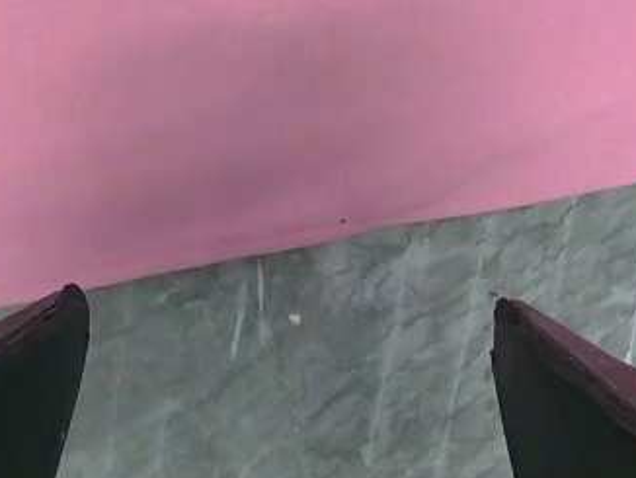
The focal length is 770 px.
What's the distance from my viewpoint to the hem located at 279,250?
Approximately 235 mm
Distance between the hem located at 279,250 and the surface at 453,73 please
Approximately 80 mm
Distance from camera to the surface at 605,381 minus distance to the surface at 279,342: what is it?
Approximately -140 mm
